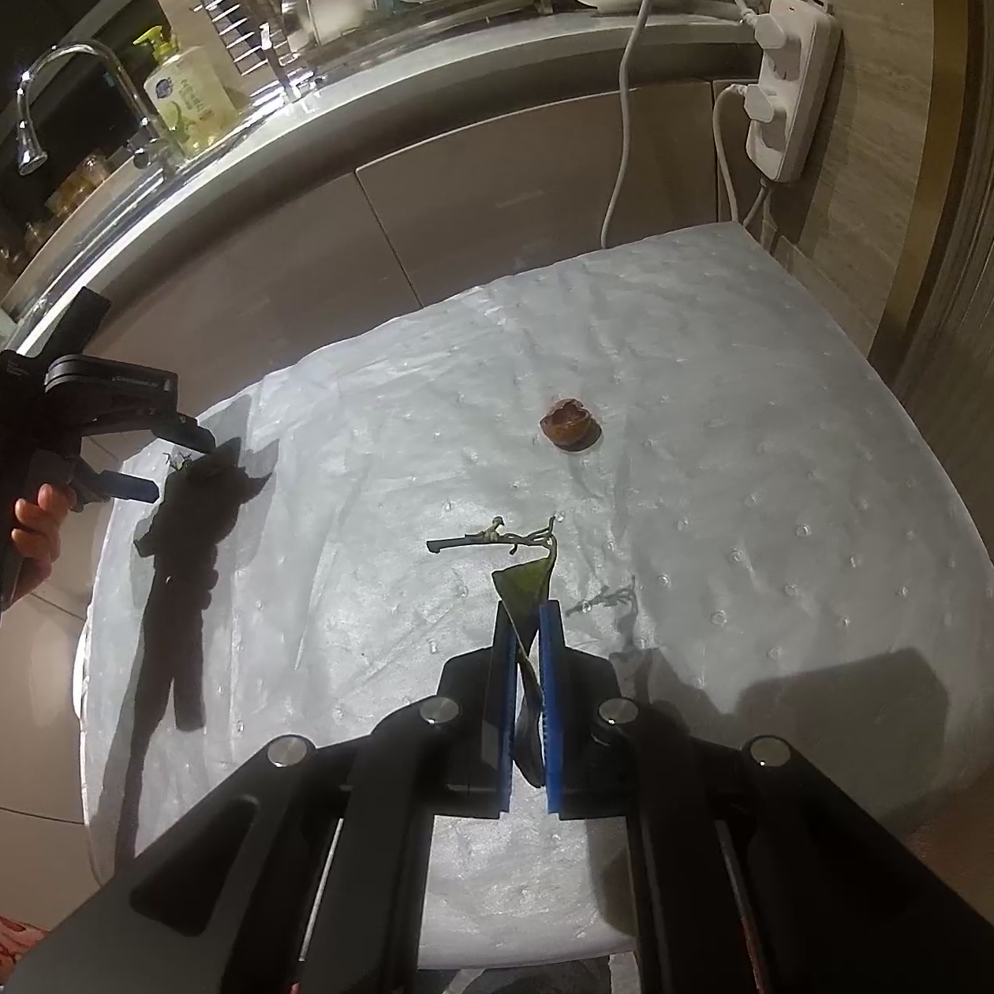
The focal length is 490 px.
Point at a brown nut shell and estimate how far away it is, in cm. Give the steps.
Position in the image: (568, 426)
Opposite edges: (552, 408), (590, 446)
Apparent span = √((590 - 552)² + (446 - 408)²) = 54 px
Actual span ≈ 2.6 cm
Depth = focal length · actual span / apparent span = 490 · 2.6 / 54 = 23.6 cm
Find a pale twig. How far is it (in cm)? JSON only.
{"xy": [489, 538], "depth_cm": 21.6}
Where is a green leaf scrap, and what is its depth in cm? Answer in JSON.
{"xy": [525, 592], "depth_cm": 13.7}
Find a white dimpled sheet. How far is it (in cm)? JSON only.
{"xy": [686, 418], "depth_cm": 23.0}
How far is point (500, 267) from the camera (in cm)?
40.1
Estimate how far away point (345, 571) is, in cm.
23.2
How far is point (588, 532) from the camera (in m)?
0.213
